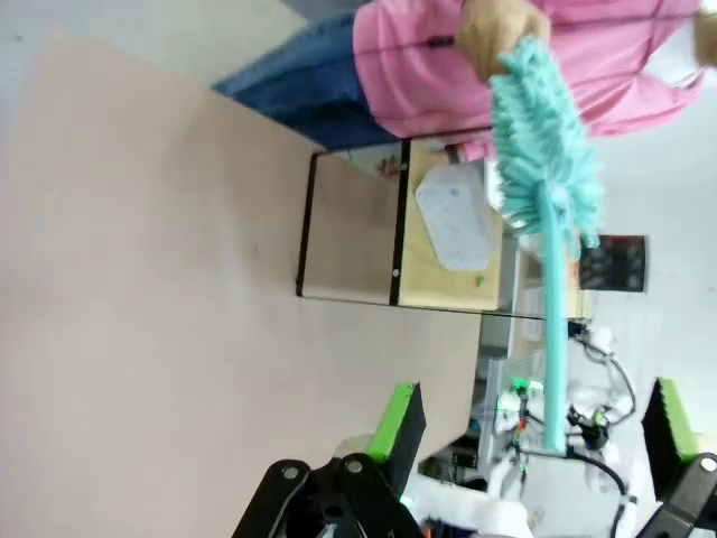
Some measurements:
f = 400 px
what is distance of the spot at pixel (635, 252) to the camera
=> Its depth is about 80.6 cm.
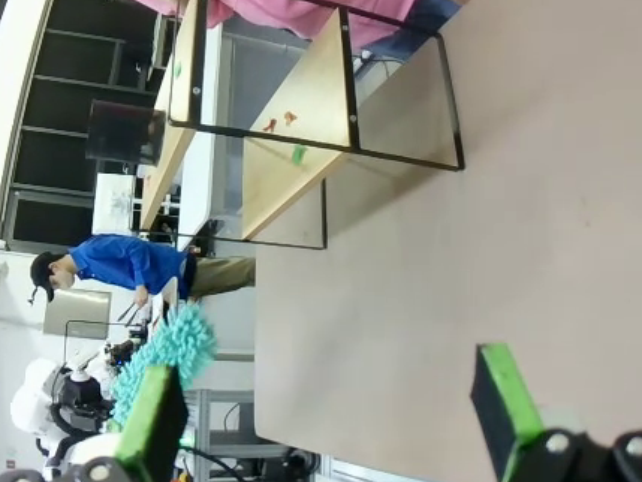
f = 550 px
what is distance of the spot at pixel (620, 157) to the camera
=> Its depth is about 44.1 cm.
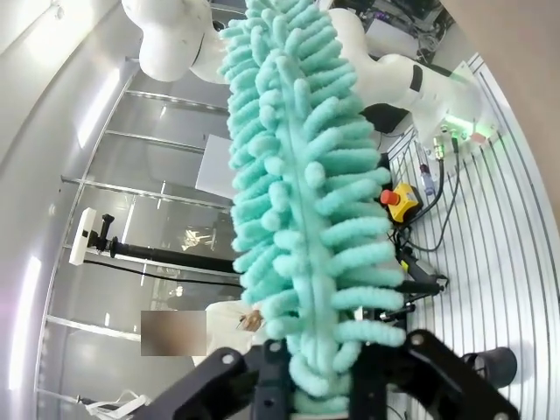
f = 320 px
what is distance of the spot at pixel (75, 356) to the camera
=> Its depth is about 188.7 cm.
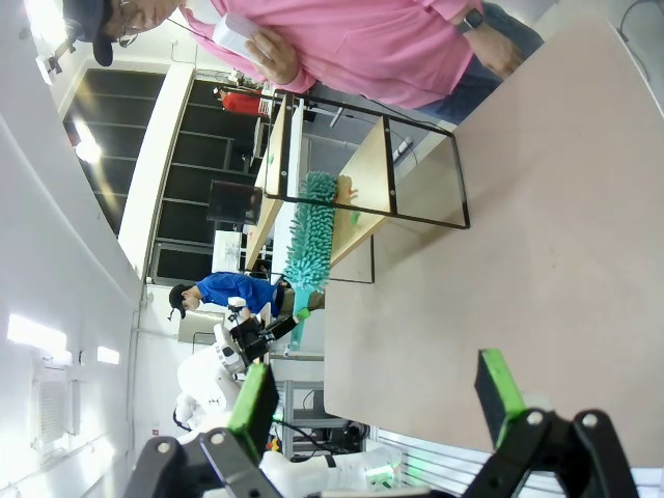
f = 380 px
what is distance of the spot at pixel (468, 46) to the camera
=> Its depth is about 64.8 cm.
